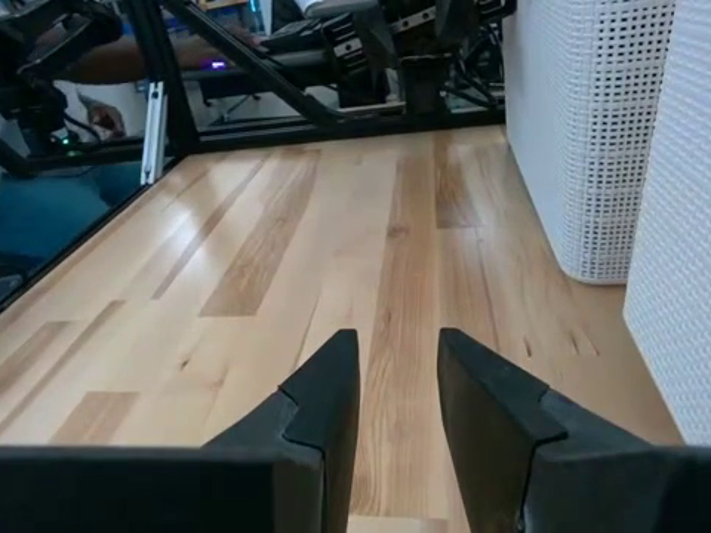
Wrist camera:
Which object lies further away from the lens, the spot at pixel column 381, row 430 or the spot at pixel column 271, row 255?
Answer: the spot at pixel column 271, row 255
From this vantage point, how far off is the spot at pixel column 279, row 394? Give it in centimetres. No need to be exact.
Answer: about 7 cm
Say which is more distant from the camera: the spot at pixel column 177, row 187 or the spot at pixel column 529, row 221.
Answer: the spot at pixel column 177, row 187
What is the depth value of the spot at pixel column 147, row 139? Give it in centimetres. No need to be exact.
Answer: about 66 cm
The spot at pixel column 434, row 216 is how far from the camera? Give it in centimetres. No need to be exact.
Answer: about 44 cm
